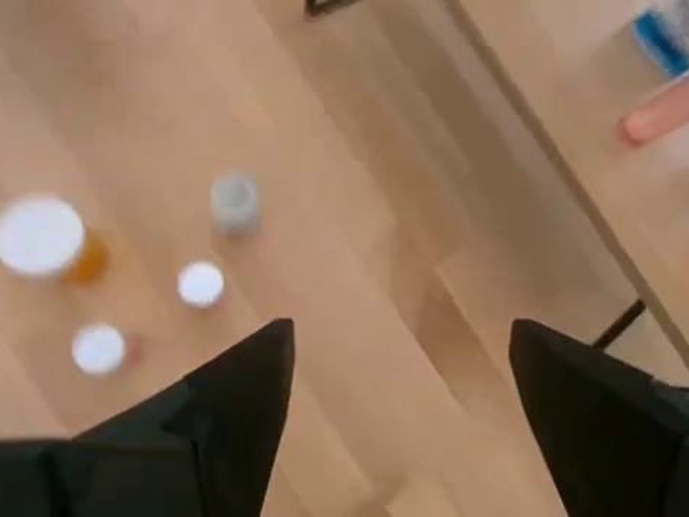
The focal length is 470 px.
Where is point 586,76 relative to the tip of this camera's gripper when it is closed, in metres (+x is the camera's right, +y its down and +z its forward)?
(0.131, -0.129, 0.166)

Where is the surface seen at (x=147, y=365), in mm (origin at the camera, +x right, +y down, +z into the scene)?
(-138, 75, 332)

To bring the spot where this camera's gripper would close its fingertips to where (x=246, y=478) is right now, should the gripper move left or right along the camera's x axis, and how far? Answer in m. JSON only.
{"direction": "left", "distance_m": 0.032}

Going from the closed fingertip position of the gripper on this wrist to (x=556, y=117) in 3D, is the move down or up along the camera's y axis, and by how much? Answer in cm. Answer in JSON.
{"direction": "up", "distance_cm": 10.2}

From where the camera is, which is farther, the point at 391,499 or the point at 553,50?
the point at 391,499

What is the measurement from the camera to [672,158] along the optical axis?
10.86 inches

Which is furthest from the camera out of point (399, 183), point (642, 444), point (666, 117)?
point (399, 183)

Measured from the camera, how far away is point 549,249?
1.488 ft

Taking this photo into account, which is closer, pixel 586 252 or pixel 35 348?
pixel 35 348

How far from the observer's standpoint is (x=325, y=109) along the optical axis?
0.425 m

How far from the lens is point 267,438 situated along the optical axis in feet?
0.272

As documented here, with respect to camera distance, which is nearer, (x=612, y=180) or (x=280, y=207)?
(x=612, y=180)

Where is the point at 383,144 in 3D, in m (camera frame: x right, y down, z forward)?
(0.038, -0.107, 0.437)

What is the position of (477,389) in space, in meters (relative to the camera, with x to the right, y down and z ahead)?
(0.120, 0.118, 0.412)

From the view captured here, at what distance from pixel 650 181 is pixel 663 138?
0.110ft

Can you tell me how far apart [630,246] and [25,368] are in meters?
0.411

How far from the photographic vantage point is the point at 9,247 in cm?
26.6

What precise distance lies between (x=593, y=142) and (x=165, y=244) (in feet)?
0.969

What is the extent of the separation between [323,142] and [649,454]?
386 millimetres

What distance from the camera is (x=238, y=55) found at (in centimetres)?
38.9

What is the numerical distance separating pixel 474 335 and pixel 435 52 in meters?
0.287

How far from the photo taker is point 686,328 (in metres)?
0.258

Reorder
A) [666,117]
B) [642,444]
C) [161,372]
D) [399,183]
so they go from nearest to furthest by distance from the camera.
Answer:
[642,444]
[666,117]
[161,372]
[399,183]

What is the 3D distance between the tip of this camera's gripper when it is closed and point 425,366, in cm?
31.3

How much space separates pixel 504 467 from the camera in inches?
15.87

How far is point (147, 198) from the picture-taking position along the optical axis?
1.150 feet

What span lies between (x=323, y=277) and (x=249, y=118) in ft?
0.471
